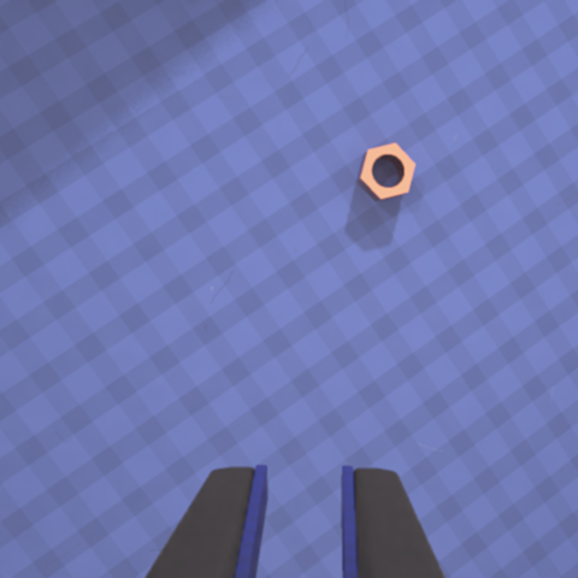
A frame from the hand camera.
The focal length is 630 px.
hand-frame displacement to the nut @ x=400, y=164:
right: 26 mm / up: 33 mm / forward: 119 mm
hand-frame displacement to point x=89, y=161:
left: 71 mm / up: 35 mm / forward: 110 mm
